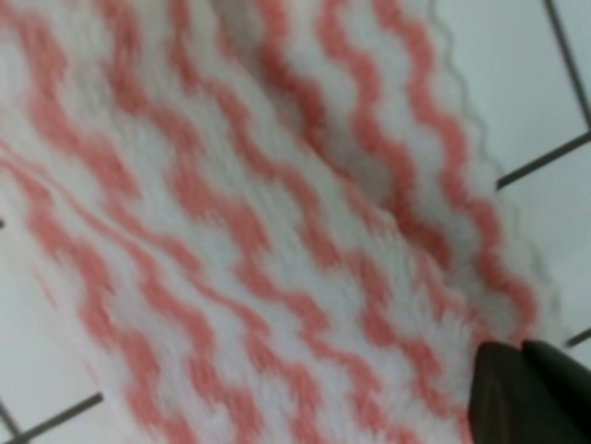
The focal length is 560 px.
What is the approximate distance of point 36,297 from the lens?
0.479 ft

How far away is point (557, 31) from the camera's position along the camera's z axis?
14.6 centimetres

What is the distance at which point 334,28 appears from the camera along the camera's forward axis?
0.454ft

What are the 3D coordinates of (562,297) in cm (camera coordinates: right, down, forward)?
(7.9, 1.7, 16.1)

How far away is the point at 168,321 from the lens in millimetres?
152

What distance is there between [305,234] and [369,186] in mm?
25

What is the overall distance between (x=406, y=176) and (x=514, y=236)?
0.118 feet

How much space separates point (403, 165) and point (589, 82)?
0.172 ft

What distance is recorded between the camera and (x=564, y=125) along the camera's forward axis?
0.496ft

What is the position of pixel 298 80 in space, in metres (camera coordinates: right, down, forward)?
(0.003, -0.042, 0.150)

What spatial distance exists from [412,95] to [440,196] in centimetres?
2.9

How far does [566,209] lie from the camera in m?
0.155

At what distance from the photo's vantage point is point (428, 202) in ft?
0.528

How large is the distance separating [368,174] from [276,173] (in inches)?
1.11

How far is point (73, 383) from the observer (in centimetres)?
15.1

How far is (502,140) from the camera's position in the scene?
15.1 centimetres

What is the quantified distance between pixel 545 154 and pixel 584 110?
0.60 inches

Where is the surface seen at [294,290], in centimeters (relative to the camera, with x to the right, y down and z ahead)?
(0.2, 1.4, 14.9)
